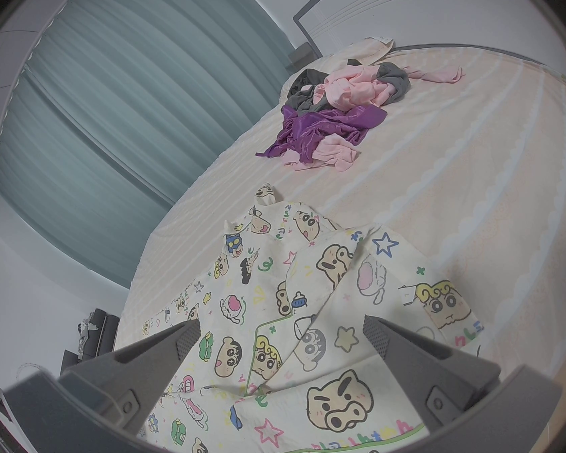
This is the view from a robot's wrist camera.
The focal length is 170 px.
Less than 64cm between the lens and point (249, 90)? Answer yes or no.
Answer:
No
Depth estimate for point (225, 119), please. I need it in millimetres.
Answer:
Depth: 1247mm.
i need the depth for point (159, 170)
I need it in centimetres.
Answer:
Looks like 126.8cm.
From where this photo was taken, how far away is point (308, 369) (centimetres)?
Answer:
The depth is 13.5cm.
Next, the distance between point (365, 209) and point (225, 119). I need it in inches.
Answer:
I'd say 57.4in.
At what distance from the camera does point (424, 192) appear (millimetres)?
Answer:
Roughly 169mm from the viewpoint.
